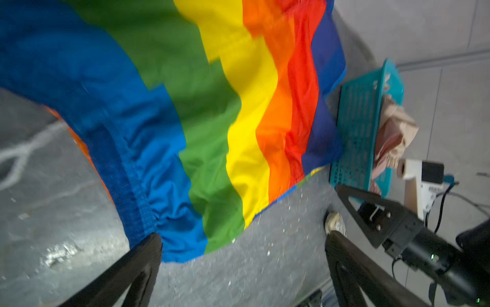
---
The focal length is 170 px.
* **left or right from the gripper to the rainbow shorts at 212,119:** left
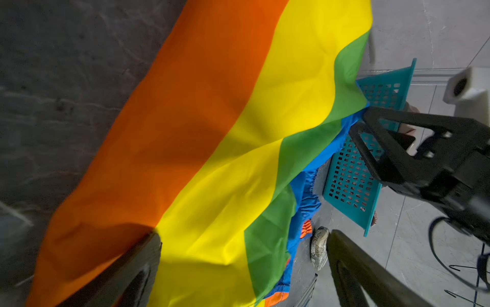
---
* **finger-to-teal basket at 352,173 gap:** 37 cm
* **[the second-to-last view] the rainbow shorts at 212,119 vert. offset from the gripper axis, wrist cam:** up: 3 cm
